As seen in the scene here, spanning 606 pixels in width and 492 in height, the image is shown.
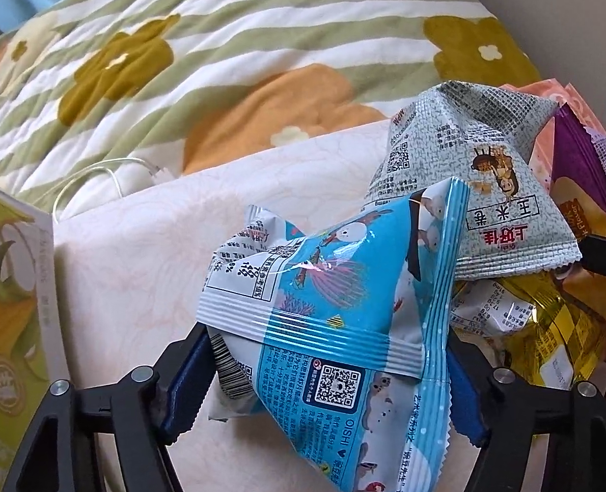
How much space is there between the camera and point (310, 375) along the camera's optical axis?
0.071m

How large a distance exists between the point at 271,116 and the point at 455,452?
0.411 m

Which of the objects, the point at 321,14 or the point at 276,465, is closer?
the point at 276,465

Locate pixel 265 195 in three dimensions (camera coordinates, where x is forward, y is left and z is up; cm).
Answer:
(17.3, 2.1, 2.8)

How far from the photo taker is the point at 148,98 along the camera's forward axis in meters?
0.394

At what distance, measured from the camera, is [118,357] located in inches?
5.76

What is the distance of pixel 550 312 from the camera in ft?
0.355

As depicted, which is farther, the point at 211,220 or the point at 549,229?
the point at 211,220

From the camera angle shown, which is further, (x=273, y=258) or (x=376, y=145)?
(x=376, y=145)

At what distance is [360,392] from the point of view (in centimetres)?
6.9

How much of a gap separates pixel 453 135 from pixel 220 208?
0.125m

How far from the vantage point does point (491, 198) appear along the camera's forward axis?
10.4 cm

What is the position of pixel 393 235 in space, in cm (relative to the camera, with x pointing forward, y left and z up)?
(8.4, -2.5, 0.3)

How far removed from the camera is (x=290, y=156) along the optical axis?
187 mm

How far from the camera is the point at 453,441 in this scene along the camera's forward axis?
13.8cm

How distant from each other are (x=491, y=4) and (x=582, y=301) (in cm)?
91.1

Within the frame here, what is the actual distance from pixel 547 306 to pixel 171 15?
0.707 meters

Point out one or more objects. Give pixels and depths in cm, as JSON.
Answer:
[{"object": "blue snack bag", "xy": [340, 312], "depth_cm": 7.5}, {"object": "yellow bag", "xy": [544, 338], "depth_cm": 10.6}, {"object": "pale pink cloth", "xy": [162, 251], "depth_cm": 16.3}, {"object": "grey patterned bag", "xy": [476, 183], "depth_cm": 10.6}]
